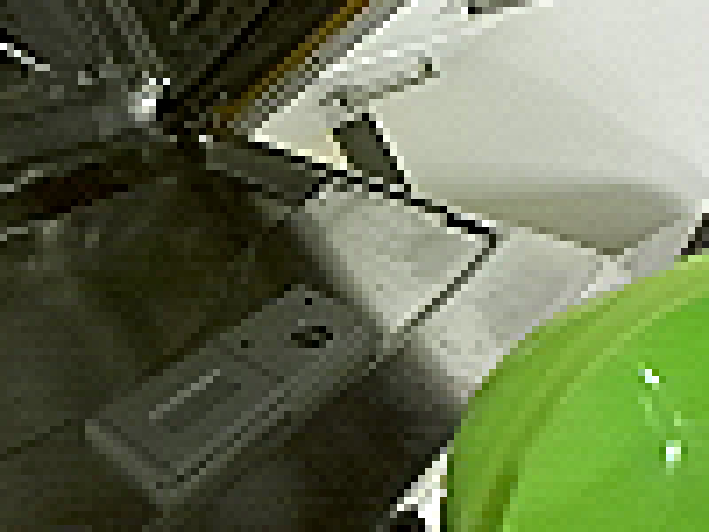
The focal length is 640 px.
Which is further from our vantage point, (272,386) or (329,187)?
(329,187)

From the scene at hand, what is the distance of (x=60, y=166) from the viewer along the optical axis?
28.53 inches

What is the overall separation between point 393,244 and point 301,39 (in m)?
0.26

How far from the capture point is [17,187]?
68.1 centimetres

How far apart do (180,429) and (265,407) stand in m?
0.05

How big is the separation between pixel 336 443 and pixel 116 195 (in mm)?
461

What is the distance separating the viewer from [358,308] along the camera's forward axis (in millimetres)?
515

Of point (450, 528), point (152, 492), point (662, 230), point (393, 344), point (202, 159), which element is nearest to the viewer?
point (450, 528)

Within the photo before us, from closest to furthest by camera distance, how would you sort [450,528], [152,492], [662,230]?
[450,528] → [152,492] → [662,230]

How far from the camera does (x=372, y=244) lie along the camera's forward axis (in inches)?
23.33

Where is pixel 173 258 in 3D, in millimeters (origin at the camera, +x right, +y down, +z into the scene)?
(-177, -7, 622)

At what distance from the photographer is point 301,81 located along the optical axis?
750 millimetres

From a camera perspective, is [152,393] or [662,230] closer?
[152,393]

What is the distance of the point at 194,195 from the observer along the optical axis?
2.374ft

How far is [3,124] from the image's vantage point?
28.93 inches

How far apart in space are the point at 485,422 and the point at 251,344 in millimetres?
252

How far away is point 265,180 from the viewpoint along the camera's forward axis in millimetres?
737

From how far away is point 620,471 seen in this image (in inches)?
7.65

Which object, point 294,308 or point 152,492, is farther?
point 294,308

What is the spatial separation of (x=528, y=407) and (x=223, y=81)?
653 millimetres

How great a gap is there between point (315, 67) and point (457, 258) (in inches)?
11.75

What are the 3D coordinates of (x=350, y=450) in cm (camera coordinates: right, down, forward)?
(-0.2, 10.5, 36.8)

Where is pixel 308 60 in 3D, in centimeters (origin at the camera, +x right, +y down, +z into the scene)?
(-5.1, -22.5, 70.0)
